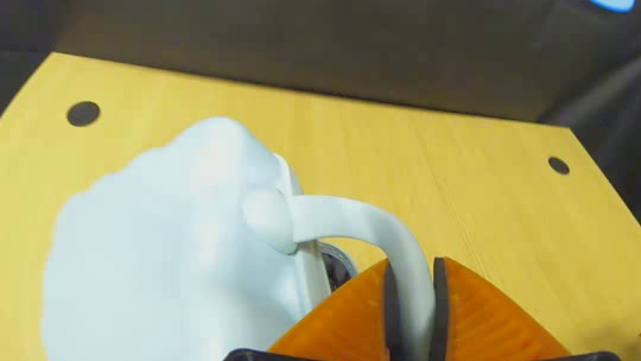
* **pixel (x=633, y=350) depth:** 35.3cm
* **pixel (x=404, y=295) z-depth:** 12.2cm
* **lens-to-pixel (x=590, y=102) distance:** 63.4cm
* **pixel (x=633, y=350) distance from pixel (x=590, y=102):** 58.0cm
* **pixel (x=360, y=127)–pixel (x=322, y=128) distance:** 6.4cm
* **Distance (pixel (x=330, y=158), pixel (x=404, y=295)):** 42.7cm
